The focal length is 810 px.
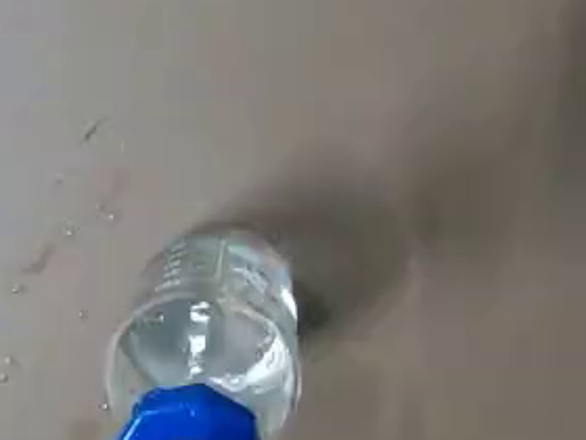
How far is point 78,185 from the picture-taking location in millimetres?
271

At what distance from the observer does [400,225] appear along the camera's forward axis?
0.929 ft

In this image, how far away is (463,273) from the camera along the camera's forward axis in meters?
0.29

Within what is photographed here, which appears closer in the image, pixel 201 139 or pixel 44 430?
pixel 201 139

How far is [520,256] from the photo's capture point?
0.29m

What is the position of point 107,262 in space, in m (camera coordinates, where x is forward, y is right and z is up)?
(0.280, -0.065, -0.015)

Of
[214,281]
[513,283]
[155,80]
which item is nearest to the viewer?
[214,281]

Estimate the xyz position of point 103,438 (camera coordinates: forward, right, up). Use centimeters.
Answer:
(30.2, -7.2, -8.3)

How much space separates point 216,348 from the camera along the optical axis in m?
0.21

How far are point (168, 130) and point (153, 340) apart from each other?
0.258 feet

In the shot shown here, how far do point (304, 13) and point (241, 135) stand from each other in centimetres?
4.4

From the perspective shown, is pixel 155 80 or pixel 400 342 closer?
pixel 155 80

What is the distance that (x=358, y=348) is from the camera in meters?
0.30

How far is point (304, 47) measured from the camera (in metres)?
0.26

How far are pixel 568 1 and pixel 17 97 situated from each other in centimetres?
18.0

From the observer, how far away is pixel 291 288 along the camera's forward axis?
28.6 cm

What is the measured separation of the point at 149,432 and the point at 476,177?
152mm
